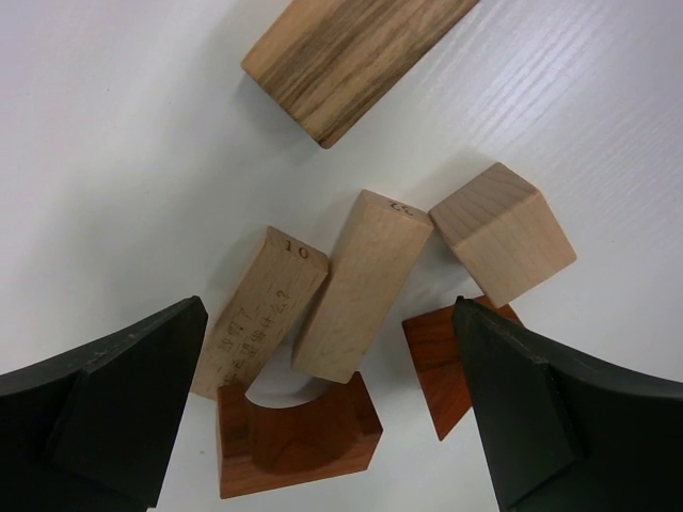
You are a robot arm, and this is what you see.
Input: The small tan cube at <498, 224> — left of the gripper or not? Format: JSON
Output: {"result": false}
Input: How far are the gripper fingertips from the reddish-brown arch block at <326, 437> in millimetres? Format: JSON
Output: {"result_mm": 54}
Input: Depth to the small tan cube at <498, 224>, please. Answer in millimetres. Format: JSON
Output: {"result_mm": 122}
